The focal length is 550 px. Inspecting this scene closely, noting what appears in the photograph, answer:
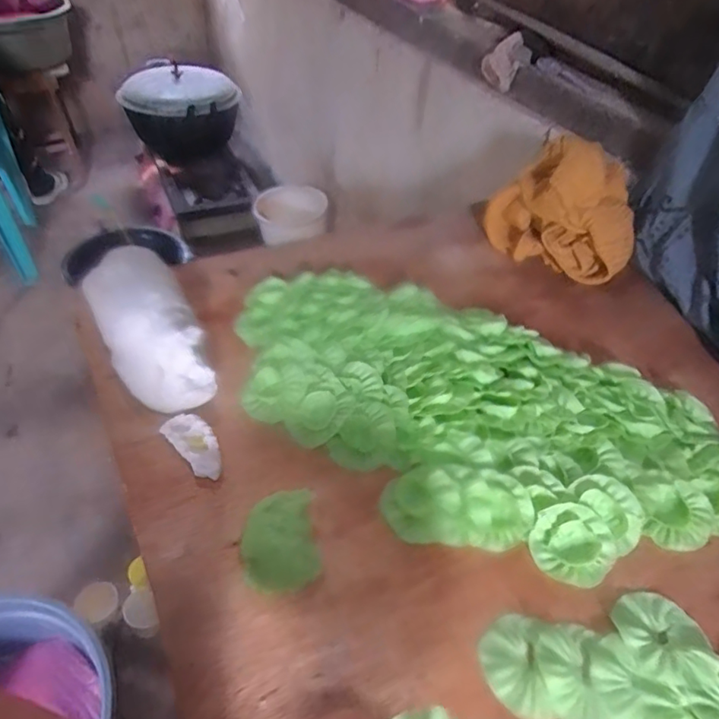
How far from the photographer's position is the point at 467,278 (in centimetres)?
76.1

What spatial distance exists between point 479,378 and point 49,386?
54.02 inches

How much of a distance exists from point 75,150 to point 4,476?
1520 mm

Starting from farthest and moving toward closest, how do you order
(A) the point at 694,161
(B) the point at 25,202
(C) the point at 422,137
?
(B) the point at 25,202 > (C) the point at 422,137 > (A) the point at 694,161

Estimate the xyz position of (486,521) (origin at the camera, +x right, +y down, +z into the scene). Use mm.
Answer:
(112, 143, 484)

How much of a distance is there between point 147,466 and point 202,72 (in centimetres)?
201.5

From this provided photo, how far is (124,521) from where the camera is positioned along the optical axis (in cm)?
124.9

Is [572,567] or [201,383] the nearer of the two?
[572,567]

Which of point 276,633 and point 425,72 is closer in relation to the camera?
point 276,633

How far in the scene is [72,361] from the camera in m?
1.552

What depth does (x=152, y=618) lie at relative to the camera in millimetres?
1019

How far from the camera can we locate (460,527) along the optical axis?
481 millimetres

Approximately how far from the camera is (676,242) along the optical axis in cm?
72.2

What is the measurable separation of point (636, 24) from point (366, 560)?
0.890 m

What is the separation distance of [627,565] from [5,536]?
124.6 centimetres

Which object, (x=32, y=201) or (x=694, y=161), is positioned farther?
(x=32, y=201)

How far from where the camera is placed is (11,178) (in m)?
1.861

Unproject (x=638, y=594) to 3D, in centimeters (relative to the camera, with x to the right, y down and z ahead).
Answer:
(22.9, 19.3, 45.1)

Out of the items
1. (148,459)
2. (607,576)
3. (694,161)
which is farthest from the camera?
(694,161)

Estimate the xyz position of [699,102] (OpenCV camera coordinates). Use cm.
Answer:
(41.2, -31.0, 66.7)

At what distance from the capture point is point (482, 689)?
0.397 m

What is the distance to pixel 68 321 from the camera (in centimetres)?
156.5

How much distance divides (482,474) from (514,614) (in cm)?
12.1
